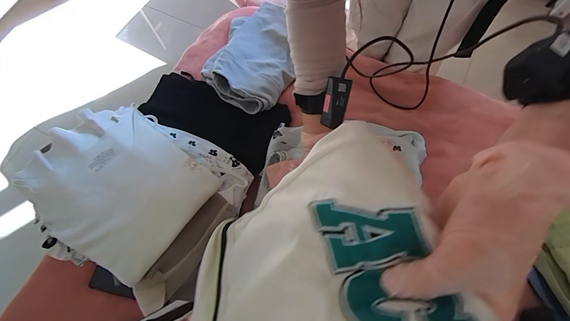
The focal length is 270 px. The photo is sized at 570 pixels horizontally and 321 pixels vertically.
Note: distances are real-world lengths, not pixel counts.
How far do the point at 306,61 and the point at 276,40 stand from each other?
314 mm

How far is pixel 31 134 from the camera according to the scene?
1130 millimetres

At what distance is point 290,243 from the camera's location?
0.688ft

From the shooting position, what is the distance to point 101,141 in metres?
0.434

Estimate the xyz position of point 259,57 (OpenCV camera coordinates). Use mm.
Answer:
(-60, -246, 651)

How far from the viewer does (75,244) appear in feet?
1.297

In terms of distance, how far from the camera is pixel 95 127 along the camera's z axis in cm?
45.3

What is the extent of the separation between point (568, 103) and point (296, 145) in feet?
1.449

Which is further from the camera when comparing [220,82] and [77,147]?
[220,82]

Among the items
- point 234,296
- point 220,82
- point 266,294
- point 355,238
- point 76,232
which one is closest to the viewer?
point 355,238

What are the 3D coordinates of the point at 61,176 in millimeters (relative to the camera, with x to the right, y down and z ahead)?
(-329, 23, 405)

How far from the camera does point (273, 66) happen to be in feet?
2.094

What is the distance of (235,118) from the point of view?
0.684m

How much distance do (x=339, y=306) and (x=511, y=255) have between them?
0.344ft

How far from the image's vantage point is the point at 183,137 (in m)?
0.554

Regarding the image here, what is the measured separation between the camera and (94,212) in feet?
1.290

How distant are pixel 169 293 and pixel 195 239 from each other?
0.088m

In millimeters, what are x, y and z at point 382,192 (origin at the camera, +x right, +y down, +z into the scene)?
(69, 22, 193)

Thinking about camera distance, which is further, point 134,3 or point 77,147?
point 134,3

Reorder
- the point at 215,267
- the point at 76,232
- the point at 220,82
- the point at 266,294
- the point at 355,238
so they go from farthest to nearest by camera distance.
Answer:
the point at 220,82, the point at 76,232, the point at 215,267, the point at 266,294, the point at 355,238

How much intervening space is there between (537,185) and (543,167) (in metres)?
0.014

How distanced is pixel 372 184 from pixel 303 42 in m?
0.261

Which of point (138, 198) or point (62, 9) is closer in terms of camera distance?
point (138, 198)
